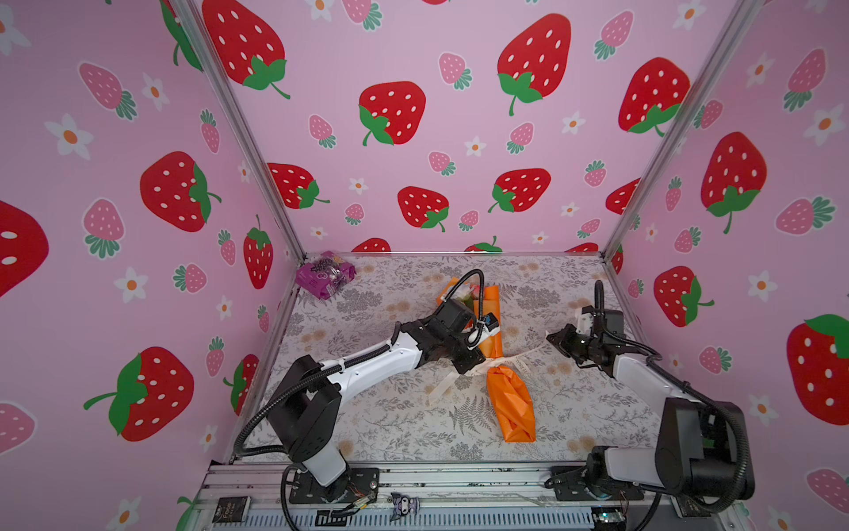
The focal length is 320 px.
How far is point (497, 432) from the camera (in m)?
0.83
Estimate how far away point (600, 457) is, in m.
0.68
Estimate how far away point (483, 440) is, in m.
0.82
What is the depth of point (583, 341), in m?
0.78
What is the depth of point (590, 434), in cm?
82.9
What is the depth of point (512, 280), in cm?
116.5
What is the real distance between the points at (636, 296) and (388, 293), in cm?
86.1
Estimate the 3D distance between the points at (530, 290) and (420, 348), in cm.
66.6
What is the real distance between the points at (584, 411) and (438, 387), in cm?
39.7
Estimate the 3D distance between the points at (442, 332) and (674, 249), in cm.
75.1
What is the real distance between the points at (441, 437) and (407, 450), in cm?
8.9
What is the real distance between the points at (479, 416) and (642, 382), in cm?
42.6
